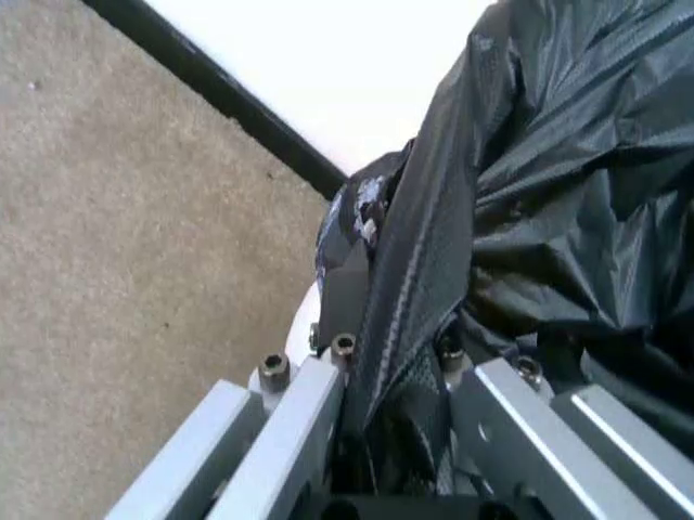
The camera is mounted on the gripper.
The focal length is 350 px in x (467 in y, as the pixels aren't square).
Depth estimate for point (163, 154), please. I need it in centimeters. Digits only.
45
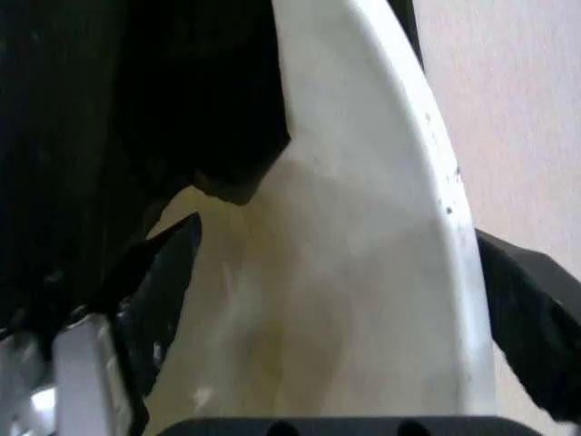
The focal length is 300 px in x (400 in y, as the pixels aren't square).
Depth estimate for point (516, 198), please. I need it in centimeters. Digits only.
28
